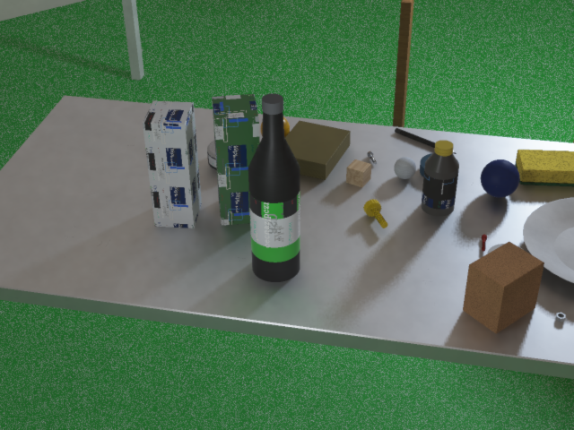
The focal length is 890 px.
(1) Distance, point x=444, y=347 to the box near x=172, y=163 (metres)?
Solution: 0.51
(2) is the camera less than 0.61 meters away from the ball near x=500, y=178
Answer yes or no.
Solution: No
(3) How far does the camera sit from the box near x=172, y=163 (metres)?
Solution: 1.43
(4) Depth of point x=257, y=2 from the viewer (metres)?
Solution: 4.35
(5) How far apart, point to point, are the bolt near x=375, y=211 and point x=47, y=73 (metres)?
Solution: 2.59
